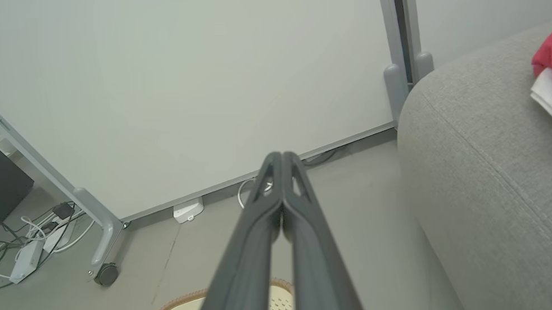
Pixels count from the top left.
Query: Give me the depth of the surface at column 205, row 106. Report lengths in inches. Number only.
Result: 27.8
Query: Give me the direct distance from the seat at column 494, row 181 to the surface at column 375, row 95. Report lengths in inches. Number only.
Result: 20.2
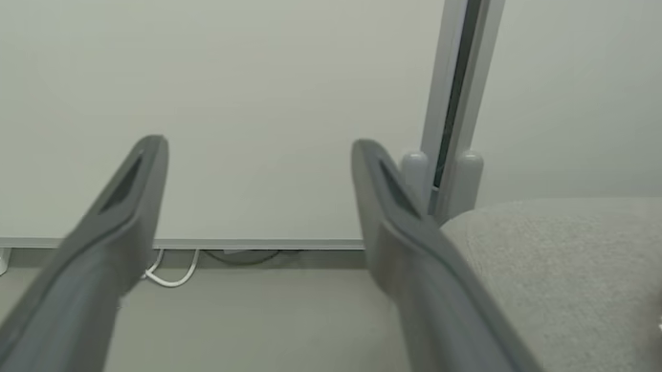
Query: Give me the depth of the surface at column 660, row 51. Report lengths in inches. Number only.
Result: 26.1
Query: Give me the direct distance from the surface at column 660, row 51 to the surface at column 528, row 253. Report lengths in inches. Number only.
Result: 18.9
